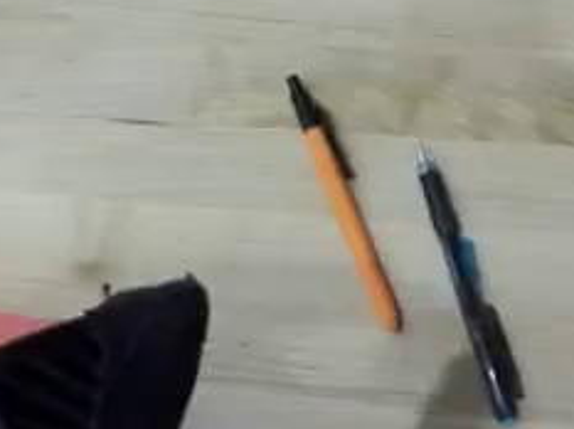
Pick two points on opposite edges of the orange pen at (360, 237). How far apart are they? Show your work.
Real span: about 14.7 cm
Endpoints: (293, 74), (398, 329)
Span in the image = sqrt((398 - 293)^2 + (329 - 74)^2) = 276 px
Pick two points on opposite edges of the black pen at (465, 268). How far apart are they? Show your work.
Real span: about 13.7 cm
Endpoints: (430, 156), (514, 421)
Span in the image = sqrt((514 - 430)^2 + (421 - 156)^2) = 278 px
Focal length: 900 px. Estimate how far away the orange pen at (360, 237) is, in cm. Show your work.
Depth = focal length * real span / span in the image = 900 * 14.7 / 276 = 47.9 cm
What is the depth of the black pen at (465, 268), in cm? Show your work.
Depth = focal length * real span / span in the image = 900 * 13.7 / 278 = 44.4 cm
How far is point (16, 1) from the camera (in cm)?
52.2
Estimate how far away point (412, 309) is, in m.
0.445
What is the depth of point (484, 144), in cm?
45.9
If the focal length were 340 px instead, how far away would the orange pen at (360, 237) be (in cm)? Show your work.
Depth = focal length * real span / span in the image = 340 * 14.7 / 276 = 18.1 cm
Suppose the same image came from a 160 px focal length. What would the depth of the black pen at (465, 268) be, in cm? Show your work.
Depth = focal length * real span / span in the image = 160 * 13.7 / 278 = 7.9 cm
